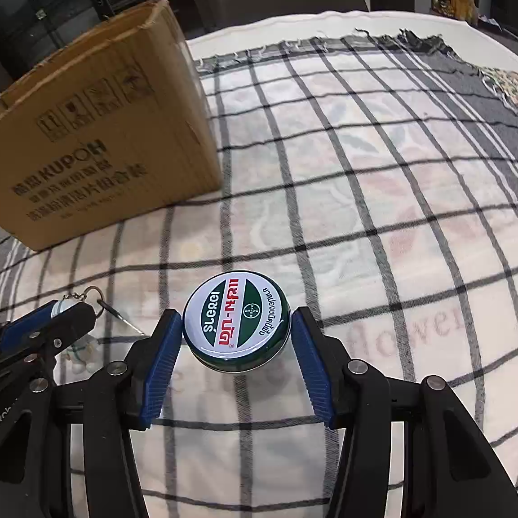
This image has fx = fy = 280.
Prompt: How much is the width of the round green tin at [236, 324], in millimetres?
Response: 46 millimetres

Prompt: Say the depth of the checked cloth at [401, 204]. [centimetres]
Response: 18.6 centimetres

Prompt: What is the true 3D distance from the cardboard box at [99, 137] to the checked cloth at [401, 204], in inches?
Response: 8.9 inches

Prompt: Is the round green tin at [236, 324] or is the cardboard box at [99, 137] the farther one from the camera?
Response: the cardboard box

